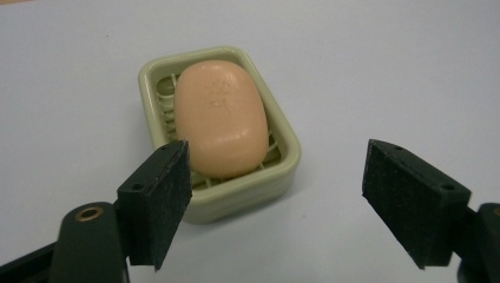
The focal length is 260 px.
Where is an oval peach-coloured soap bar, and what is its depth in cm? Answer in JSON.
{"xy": [219, 114], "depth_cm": 15.2}
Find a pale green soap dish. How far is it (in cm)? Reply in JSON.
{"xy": [223, 197], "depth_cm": 14.1}
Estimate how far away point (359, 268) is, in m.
0.15
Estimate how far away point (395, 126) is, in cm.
21.3
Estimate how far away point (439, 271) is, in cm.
14.9
